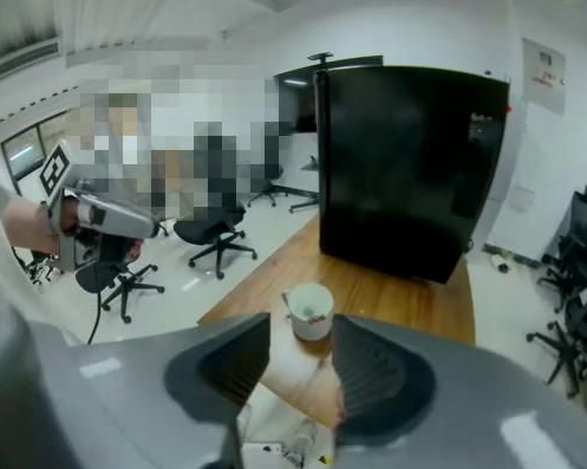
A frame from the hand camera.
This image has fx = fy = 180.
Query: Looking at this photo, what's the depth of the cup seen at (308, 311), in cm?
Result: 29.6 cm
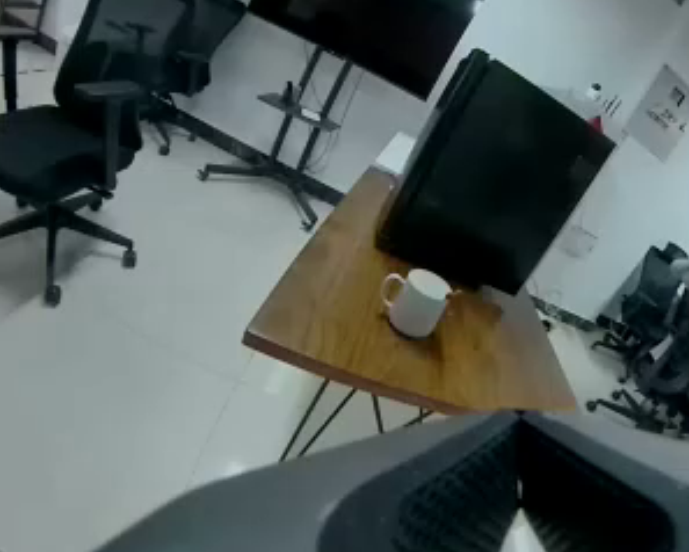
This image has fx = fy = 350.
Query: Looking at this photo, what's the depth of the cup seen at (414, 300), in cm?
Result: 56.1 cm
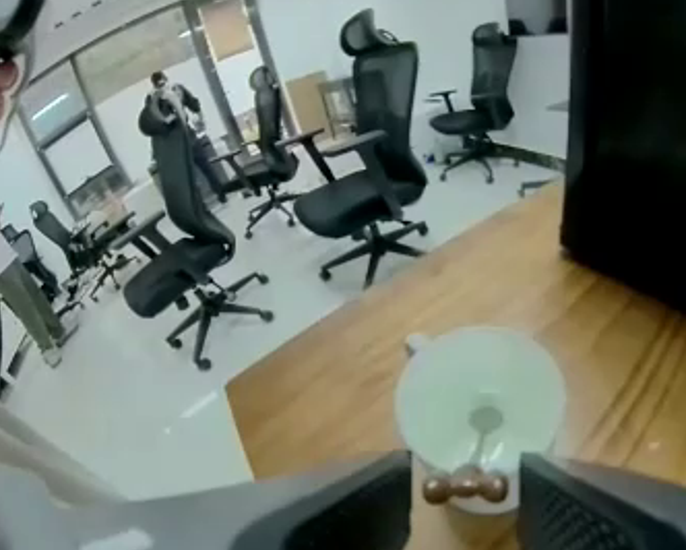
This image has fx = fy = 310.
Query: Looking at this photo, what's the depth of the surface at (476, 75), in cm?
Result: 202.0 cm
